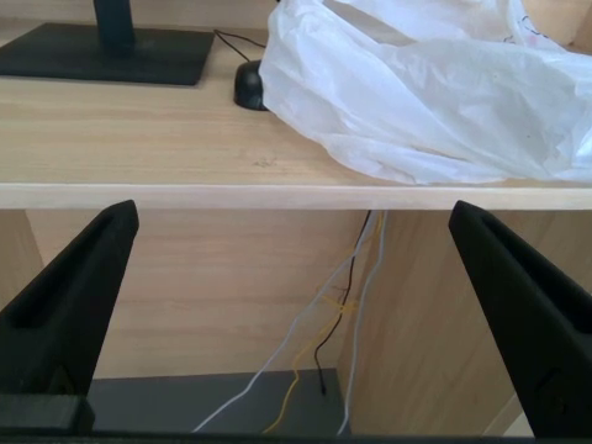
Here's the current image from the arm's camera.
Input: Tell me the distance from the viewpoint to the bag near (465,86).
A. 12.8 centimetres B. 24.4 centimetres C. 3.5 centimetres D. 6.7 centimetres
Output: B
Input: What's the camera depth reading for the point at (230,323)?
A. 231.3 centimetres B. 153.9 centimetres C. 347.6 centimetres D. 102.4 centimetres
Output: D
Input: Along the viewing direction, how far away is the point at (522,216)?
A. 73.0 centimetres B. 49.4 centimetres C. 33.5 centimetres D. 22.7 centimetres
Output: B
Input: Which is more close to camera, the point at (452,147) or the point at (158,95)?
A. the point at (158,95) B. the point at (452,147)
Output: B
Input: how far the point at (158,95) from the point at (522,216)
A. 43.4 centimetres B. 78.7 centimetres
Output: A
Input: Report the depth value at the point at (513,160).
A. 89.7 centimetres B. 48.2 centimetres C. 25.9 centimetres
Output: C
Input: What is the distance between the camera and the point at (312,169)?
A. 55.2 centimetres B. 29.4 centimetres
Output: B
